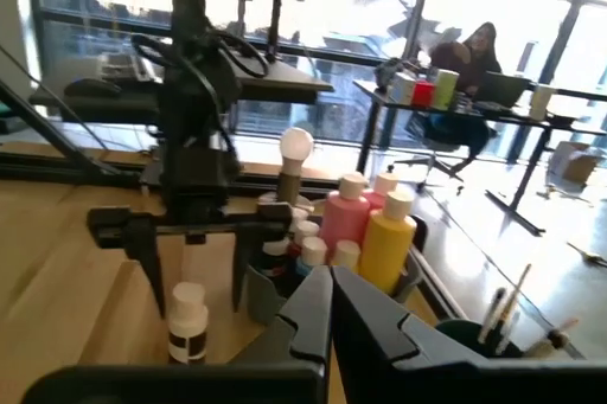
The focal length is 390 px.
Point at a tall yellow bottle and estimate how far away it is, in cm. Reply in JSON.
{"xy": [390, 230], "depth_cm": 40.2}
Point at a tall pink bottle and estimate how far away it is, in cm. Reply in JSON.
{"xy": [347, 206], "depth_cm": 42.9}
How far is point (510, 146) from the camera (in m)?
3.979
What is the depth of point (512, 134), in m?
3.938
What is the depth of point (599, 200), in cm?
377.2
